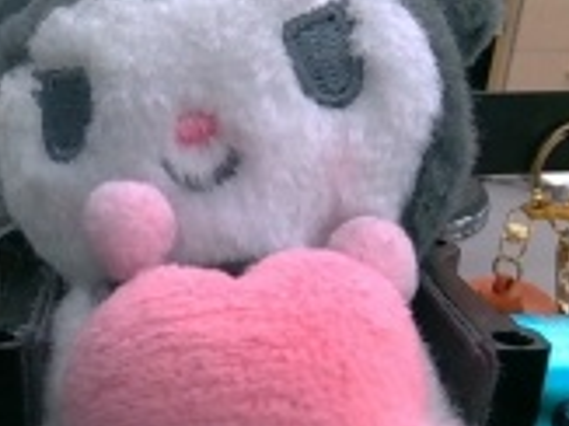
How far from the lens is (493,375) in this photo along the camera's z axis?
84 millimetres

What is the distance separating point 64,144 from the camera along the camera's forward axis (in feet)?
0.227

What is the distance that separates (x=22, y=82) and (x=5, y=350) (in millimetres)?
27

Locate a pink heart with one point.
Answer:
(228, 336)

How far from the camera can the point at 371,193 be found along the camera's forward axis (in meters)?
0.071

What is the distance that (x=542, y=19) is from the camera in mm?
2797

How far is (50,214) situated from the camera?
0.228ft

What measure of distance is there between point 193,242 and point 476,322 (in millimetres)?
38

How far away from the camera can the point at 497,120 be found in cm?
23.7

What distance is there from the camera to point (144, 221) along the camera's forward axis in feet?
0.215

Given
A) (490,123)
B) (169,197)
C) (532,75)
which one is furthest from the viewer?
(532,75)

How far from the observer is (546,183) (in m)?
0.258

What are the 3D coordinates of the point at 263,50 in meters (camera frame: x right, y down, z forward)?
(-0.002, -0.014, 0.068)

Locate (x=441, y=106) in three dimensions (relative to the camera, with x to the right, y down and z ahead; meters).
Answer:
(0.014, -0.010, 0.075)

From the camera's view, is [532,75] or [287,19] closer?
[287,19]

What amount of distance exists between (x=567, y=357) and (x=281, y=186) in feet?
0.139
